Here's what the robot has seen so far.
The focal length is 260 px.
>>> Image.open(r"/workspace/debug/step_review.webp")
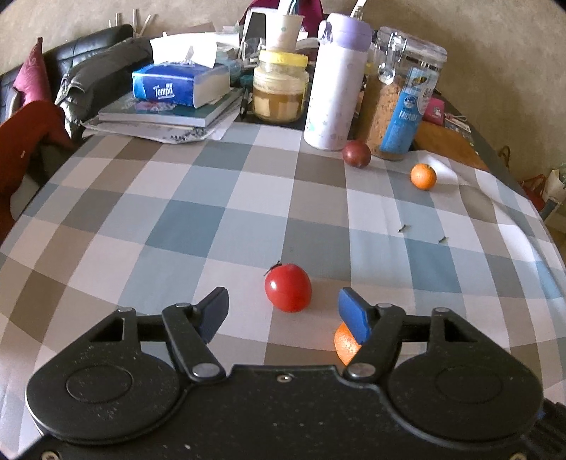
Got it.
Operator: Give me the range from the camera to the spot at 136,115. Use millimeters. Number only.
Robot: 370
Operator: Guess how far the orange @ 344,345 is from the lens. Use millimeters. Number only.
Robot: 167
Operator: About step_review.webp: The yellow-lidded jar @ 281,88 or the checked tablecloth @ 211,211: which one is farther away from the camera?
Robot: yellow-lidded jar
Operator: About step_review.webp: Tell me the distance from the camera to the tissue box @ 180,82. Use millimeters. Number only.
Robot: 352
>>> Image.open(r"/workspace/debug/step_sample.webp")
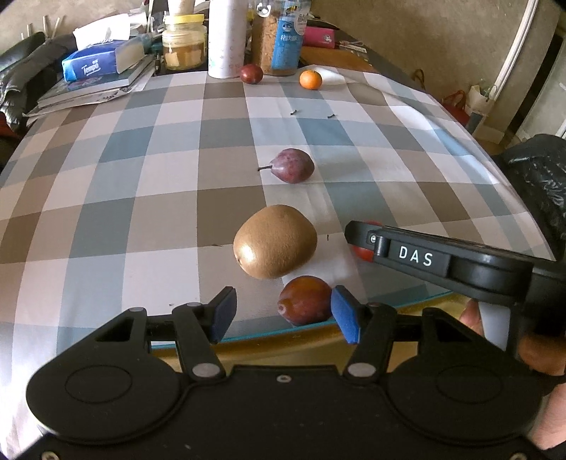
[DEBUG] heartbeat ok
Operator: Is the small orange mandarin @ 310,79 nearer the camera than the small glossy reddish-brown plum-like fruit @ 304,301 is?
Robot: no
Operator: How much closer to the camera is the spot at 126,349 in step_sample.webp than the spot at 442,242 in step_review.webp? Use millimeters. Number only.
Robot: 214
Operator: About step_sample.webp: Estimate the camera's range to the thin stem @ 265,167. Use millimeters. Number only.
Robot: 276
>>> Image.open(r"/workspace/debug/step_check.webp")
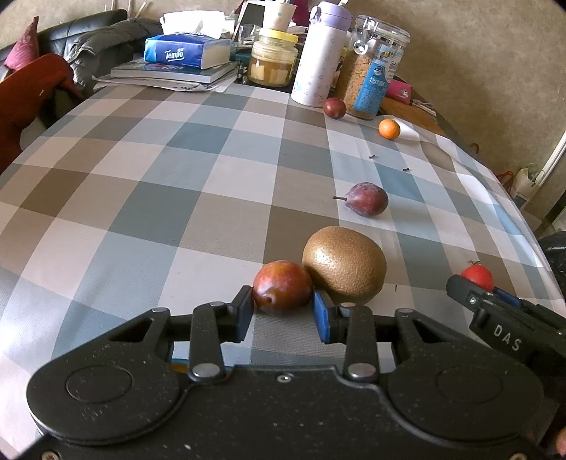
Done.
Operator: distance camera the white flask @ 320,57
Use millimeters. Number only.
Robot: 364
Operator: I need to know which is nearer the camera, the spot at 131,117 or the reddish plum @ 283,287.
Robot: reddish plum @ 283,287
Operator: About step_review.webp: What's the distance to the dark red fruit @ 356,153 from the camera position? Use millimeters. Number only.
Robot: 327
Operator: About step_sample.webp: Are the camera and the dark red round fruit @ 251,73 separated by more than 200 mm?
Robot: yes
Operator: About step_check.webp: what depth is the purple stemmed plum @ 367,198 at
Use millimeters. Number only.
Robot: 236
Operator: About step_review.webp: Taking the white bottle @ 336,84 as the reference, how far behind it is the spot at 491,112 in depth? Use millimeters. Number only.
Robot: 886
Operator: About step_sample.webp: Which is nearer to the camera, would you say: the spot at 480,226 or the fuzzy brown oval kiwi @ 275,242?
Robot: fuzzy brown oval kiwi @ 275,242
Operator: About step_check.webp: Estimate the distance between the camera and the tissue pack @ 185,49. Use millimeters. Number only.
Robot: 395
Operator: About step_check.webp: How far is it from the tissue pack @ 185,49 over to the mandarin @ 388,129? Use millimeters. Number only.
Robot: 408
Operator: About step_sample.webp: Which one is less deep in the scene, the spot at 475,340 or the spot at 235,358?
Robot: spot at 475,340
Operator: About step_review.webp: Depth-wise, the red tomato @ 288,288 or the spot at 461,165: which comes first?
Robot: red tomato @ 288,288
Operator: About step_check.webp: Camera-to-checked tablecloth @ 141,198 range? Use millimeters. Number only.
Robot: 210
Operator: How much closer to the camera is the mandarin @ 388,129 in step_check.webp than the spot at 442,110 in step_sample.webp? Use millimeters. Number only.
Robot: 90
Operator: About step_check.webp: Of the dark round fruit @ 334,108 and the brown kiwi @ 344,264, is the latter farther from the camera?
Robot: no
